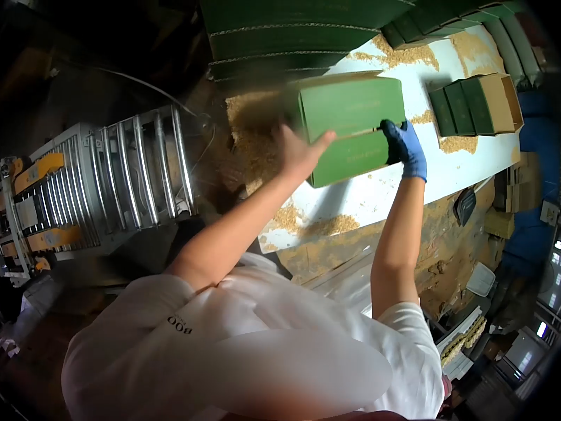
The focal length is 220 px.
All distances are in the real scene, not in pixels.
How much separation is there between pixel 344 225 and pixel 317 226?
0.295ft

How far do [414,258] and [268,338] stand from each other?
0.324 meters

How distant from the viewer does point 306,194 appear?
0.628 m

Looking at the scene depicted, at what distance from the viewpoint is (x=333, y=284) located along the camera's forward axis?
147.7 centimetres

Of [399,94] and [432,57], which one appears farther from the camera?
[432,57]

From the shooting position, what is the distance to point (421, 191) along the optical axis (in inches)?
15.22

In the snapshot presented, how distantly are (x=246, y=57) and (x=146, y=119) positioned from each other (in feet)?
1.708

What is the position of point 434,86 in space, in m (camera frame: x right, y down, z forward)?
(0.672, -0.511, 0.620)

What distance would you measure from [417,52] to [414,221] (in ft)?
2.484

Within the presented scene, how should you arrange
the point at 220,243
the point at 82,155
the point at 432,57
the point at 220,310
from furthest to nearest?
1. the point at 432,57
2. the point at 82,155
3. the point at 220,243
4. the point at 220,310

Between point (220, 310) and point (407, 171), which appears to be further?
point (407, 171)

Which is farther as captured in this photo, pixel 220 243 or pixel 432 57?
pixel 432 57

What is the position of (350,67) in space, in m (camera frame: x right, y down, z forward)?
(0.236, -0.454, 0.555)

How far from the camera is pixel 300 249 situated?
1541mm

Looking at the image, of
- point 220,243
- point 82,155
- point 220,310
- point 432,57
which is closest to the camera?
point 220,310

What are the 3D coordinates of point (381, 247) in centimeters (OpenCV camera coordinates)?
(20.8, 7.7, 40.6)

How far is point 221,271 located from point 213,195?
103.5 centimetres

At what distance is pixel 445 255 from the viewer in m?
1.992

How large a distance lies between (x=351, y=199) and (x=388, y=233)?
26.3 cm

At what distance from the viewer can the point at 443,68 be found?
24.14 inches

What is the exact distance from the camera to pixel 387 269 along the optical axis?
36.9cm

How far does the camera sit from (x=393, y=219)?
408 millimetres

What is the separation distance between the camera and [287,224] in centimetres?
62.6
